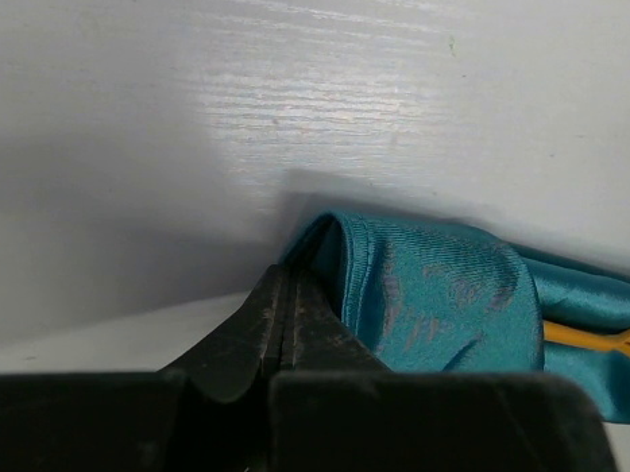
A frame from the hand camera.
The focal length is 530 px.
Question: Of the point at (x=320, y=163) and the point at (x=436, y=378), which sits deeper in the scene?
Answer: The point at (x=320, y=163).

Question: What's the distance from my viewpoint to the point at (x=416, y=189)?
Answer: 154 mm.

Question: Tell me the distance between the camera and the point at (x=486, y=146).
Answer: 156 mm.

